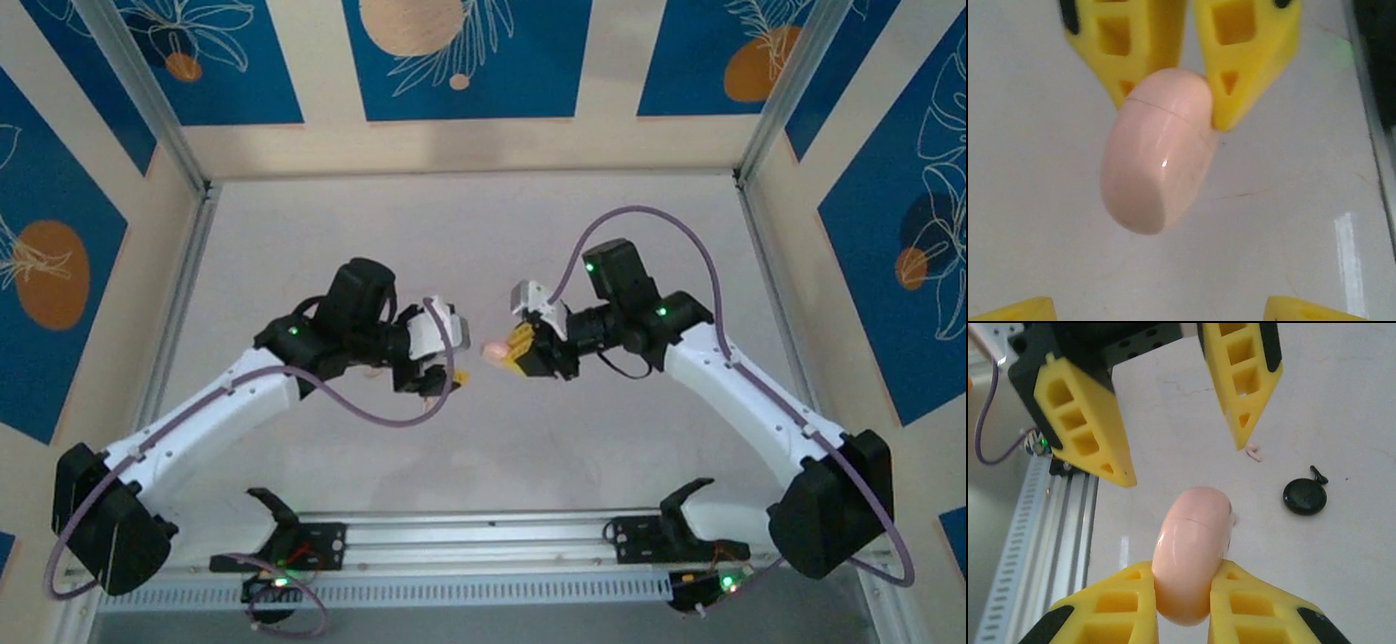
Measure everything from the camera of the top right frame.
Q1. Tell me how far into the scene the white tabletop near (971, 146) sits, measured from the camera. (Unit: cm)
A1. About 38.6 centimetres

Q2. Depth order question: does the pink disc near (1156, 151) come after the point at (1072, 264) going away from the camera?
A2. No

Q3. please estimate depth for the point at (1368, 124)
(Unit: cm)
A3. About 37.2 centimetres

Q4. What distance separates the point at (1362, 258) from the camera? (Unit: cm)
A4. About 30.1 centimetres

